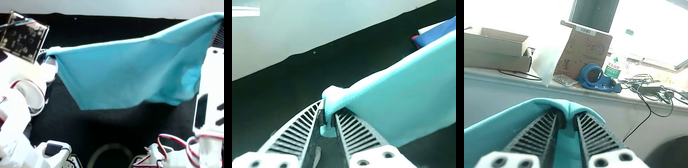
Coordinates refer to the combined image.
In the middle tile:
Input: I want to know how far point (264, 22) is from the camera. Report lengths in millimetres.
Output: 485 mm
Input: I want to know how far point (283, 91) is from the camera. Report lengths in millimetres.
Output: 584 mm
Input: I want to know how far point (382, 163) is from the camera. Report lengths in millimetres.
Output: 72 mm
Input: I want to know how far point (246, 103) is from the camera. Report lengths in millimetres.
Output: 588 mm
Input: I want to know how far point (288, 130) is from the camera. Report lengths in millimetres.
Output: 95 mm
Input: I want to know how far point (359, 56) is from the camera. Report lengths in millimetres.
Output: 601 mm
